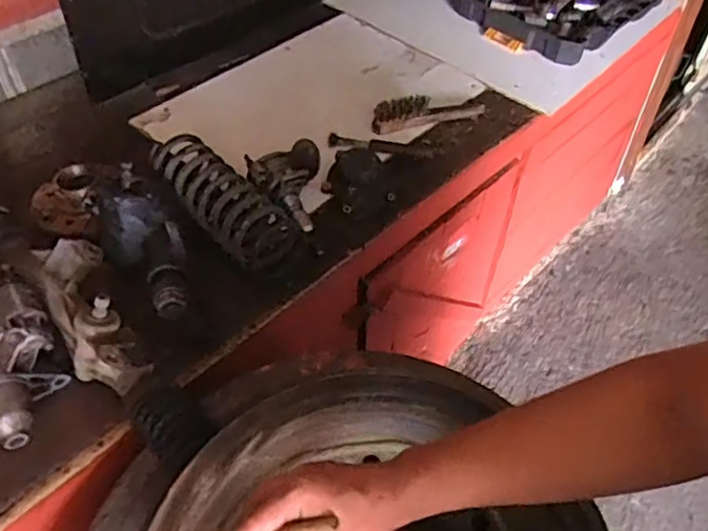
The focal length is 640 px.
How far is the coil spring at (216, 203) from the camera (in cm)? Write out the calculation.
Edge pixels: (156, 143), (280, 266)
True size ≈ 24.7 cm
Size in the image = sqrt((280 - 156)^2 + (266 - 143)^2) = 175 px
Depth = focal length * true size / size in the image = 640 * 24.7 / 175 = 90.3 cm
